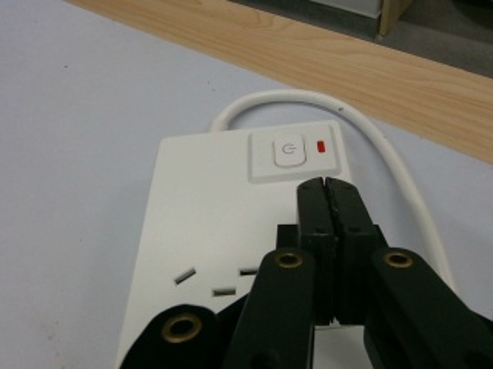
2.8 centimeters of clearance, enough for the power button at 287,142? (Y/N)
Y
